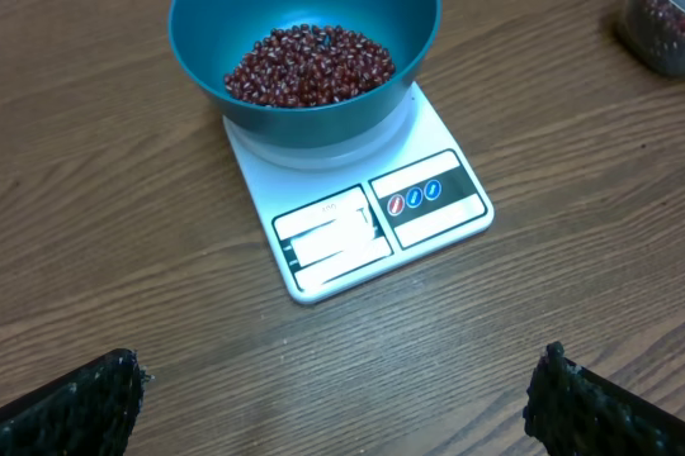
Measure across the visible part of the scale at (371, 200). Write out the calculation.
Actual size ~ 15.1 cm
Opposite edges: (259, 214), (452, 135)
Size in pixels = sqrt((452 - 259)**2 + (214 - 135)**2) = 209 px
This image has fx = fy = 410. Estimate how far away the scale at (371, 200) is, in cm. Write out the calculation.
Distance from the camera = focal length * actual size / size in pixels = 410 * 15.1 / 209 = 29.6 cm
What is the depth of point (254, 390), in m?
0.26
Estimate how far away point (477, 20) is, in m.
0.39
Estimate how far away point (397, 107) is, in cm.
29.1
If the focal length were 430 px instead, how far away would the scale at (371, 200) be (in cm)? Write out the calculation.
Distance from the camera = focal length * actual size / size in pixels = 430 * 15.1 / 209 = 31.1 cm
